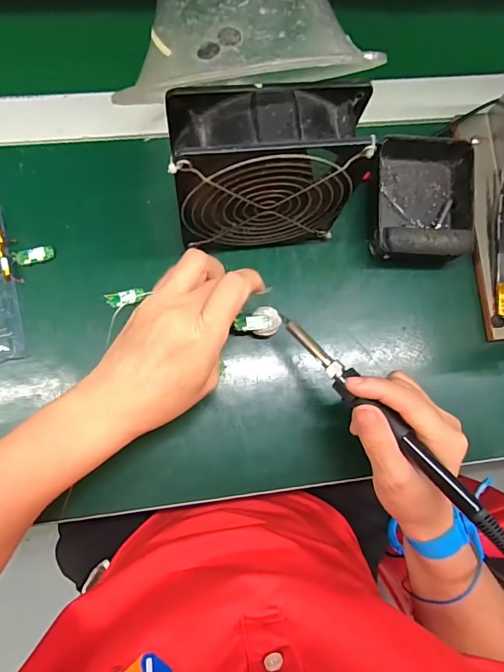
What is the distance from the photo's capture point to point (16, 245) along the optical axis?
0.336 metres

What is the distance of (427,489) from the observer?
26.3 cm

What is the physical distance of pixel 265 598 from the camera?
293 mm

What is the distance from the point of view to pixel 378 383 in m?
0.265

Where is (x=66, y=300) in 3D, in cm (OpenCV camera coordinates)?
(-14.8, -2.7, 33.7)

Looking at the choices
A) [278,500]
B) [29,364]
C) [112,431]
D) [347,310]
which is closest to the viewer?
[112,431]

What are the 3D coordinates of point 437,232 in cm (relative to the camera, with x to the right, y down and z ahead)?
(14.5, -7.8, 34.1)

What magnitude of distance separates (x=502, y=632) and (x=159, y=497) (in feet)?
0.969

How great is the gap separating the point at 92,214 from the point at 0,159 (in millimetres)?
81

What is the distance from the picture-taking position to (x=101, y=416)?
24.5 cm

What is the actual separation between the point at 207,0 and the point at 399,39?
1.440 ft

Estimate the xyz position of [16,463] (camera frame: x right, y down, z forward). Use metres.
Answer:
(-0.140, 0.076, 0.240)

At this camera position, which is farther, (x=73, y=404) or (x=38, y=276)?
(x=38, y=276)

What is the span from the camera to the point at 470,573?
0.996ft

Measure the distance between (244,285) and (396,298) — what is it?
167 mm

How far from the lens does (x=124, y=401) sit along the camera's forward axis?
247 millimetres

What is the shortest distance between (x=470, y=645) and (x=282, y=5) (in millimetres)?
451

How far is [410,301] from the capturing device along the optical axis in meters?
0.368

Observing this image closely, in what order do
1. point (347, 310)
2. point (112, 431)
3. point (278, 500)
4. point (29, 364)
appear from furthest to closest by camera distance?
1. point (278, 500)
2. point (347, 310)
3. point (29, 364)
4. point (112, 431)

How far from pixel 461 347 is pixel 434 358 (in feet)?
0.090

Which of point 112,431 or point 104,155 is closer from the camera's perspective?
point 112,431

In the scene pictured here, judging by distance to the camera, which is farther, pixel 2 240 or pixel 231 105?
pixel 2 240

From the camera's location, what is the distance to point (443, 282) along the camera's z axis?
0.379 m
